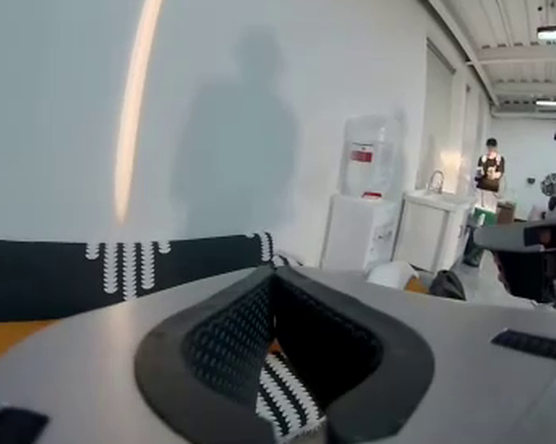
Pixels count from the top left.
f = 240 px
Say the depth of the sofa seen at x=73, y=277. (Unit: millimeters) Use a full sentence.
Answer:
Along the camera's viewing axis, the sofa seen at x=73, y=277 is 710 mm out.
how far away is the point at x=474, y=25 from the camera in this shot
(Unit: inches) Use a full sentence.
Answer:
In this image, the depth of the point at x=474, y=25 is roughly 74.9 in.
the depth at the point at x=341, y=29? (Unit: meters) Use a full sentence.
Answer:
The camera is separated from the point at x=341, y=29 by 1.107 m.
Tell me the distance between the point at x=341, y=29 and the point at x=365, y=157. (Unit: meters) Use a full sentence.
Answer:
The distance separating the point at x=341, y=29 and the point at x=365, y=157 is roughly 0.780 m.
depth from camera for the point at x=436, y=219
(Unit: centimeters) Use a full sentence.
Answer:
The point at x=436, y=219 is at a depth of 191.5 cm.
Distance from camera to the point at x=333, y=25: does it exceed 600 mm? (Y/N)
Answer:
Y
